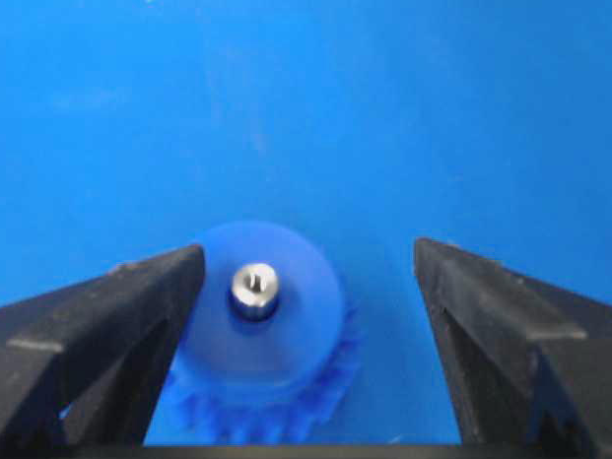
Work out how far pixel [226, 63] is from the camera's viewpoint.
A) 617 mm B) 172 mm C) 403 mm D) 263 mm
D)
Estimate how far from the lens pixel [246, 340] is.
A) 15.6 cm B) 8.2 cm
A)
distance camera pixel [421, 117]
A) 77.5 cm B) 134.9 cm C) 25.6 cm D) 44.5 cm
C)
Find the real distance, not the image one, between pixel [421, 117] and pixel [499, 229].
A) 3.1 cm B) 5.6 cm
B)
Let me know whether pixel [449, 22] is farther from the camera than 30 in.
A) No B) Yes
A)
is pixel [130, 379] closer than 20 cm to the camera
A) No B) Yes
B)
